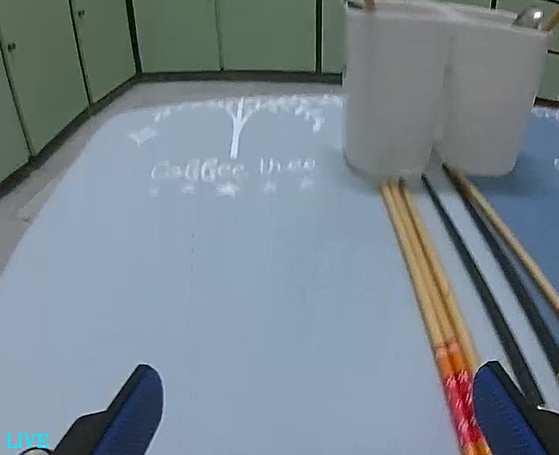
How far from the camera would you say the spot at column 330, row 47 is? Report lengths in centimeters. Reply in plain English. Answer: It's 182.5 cm away.
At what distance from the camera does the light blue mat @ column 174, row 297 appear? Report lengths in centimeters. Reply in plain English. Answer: 23.5 cm from the camera.
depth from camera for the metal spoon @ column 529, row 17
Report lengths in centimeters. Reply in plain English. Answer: The camera is 27.5 cm from the metal spoon @ column 529, row 17.
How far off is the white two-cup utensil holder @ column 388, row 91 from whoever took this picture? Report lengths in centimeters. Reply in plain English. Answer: Somewhere near 28.1 cm.
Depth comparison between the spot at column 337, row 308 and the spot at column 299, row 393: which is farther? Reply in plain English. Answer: The spot at column 337, row 308 is further away.
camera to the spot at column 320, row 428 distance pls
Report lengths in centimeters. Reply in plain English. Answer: The camera is 17.0 cm from the spot at column 320, row 428.
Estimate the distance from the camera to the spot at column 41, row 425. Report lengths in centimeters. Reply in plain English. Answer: The spot at column 41, row 425 sits about 17.1 cm away.
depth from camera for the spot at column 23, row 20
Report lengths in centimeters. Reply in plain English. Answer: Depth: 126.1 cm.
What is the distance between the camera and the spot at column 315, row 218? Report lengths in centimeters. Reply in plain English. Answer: Estimated at 28.5 cm.
